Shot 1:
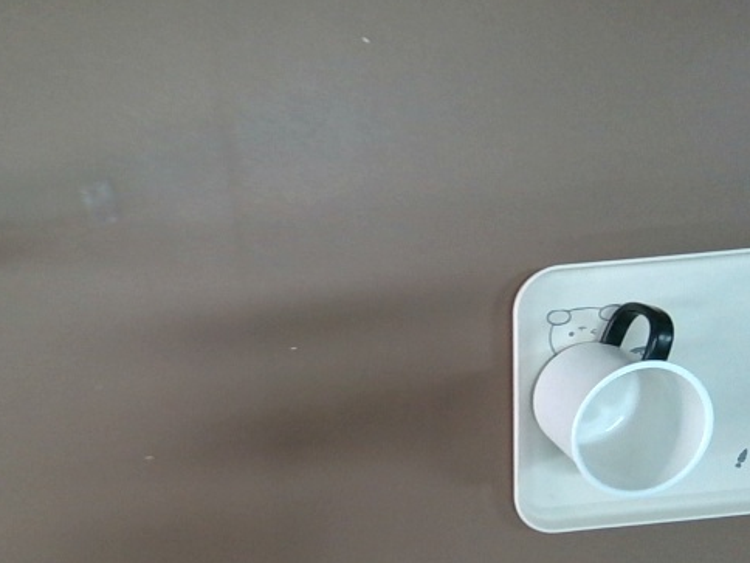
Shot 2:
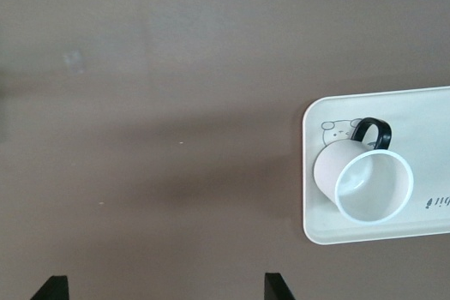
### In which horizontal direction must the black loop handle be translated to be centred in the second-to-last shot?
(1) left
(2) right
(1) left

